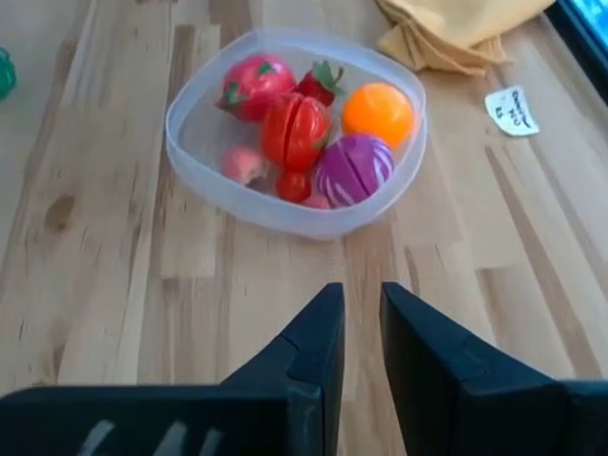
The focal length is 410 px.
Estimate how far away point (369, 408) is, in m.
0.24
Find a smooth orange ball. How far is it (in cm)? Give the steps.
Position in the image: (378, 109)
Edge pixels: (345, 101), (412, 125)
Size in pixels = √((412 − 345)² + (125 − 101)²) = 71 px
Physical size ≈ 5.4 cm
Depth = focal length × physical size ÷ size in pixels = 410 × 5.4 ÷ 71 = 31.2 cm
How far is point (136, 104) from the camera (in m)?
0.35
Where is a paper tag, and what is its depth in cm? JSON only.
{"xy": [507, 107], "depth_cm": 38.4}
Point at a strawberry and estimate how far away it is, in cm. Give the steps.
Position in the image: (318, 86)
Edge pixels: (305, 73), (342, 90)
Size in pixels = √((342 − 305)² + (90 − 73)²) = 41 px
Physical size ≈ 3.2 cm
Depth = focal length × physical size ÷ size in pixels = 410 × 3.2 ÷ 41 = 32.0 cm
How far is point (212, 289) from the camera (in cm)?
27.1
